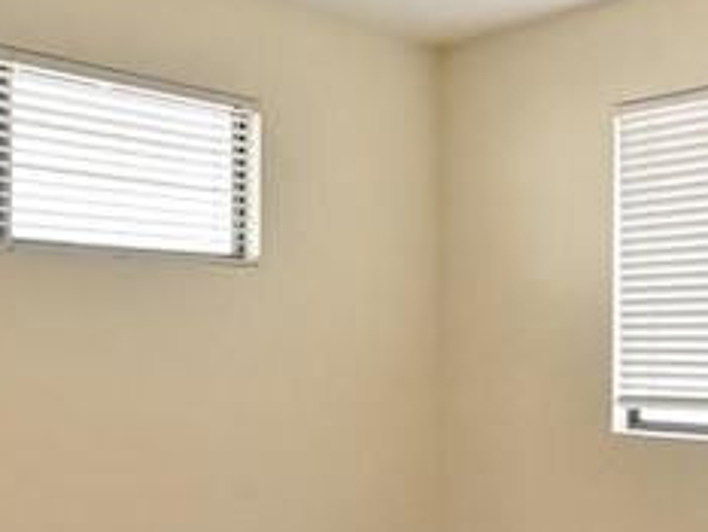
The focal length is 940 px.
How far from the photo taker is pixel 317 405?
12.3ft

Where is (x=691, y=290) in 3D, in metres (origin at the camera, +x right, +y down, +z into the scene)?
(1.21, 0.09, 3.24)

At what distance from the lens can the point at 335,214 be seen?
3886mm

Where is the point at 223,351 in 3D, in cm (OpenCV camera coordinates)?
(-45, 32, 351)

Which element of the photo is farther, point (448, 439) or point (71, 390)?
point (448, 439)

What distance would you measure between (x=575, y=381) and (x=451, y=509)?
0.91 metres

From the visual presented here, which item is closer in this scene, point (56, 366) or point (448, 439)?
point (56, 366)

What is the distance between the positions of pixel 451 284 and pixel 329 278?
613mm

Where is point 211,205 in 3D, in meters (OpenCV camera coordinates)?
(-0.49, -0.21, 3.56)

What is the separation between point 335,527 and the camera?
3769 mm

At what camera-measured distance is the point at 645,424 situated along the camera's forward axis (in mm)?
3414

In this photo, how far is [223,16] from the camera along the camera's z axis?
3622 mm

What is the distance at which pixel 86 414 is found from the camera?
10.5 ft

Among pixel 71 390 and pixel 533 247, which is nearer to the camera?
pixel 71 390

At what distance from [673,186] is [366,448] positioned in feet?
5.35

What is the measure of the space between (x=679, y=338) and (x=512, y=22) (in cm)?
149

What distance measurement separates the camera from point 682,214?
10.8 ft

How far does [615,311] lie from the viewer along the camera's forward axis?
3.48m

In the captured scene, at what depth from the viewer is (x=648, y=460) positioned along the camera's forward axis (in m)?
3.30

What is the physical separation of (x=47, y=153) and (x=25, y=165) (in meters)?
0.08

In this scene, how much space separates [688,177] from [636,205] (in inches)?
9.4
